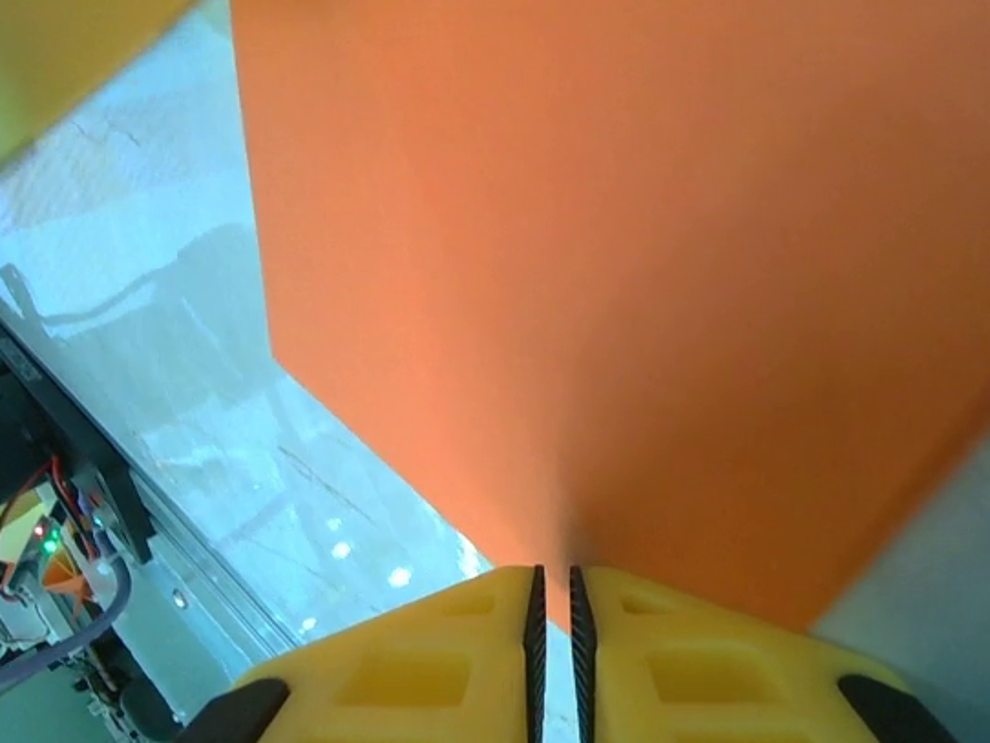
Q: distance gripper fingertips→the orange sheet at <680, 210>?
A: The orange sheet at <680, 210> is 2.3 in away.
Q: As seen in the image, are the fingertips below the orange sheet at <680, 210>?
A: Yes.
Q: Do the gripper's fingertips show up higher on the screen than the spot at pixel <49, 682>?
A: Yes.
